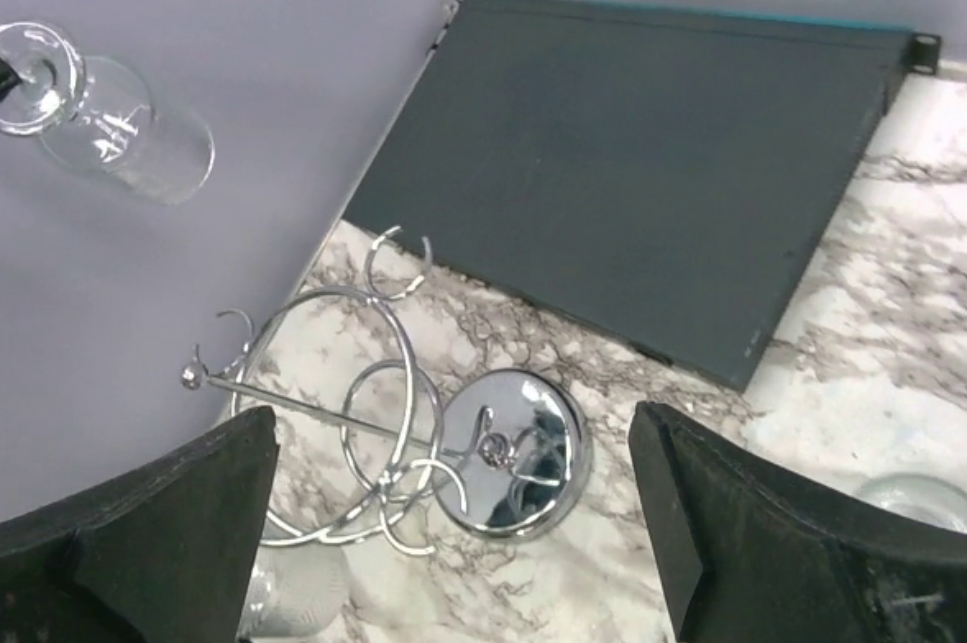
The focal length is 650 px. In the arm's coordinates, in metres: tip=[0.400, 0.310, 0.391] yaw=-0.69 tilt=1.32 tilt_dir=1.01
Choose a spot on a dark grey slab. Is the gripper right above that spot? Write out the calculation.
Dark grey slab: at (636, 168)
Where the gripper would land: (729, 552)
Gap right in the picture ≈ -0.017 m
Gap up in the picture ≈ 0.300 m
Picture right, in the arm's axes = (cos(yaw), sin(yaw)) = (cos(-0.69), sin(-0.69)) = (0.771, -0.637)
Picture up, in the arm's axes = (-sin(yaw), cos(yaw)) = (0.637, 0.771)
Move = gap right × picture right + gap up × picture up = -0.017 × (0.771, -0.637) + 0.300 × (0.637, 0.771) = (0.178, 0.242) m
Goal = tip + move = (0.400, 0.310) + (0.178, 0.242) = (0.578, 0.552) m
Distance to move = √(0.178² + 0.242²) = 0.300 m
Lined up (within 0.02 m)? 0.300 ≥ 0.02, so no
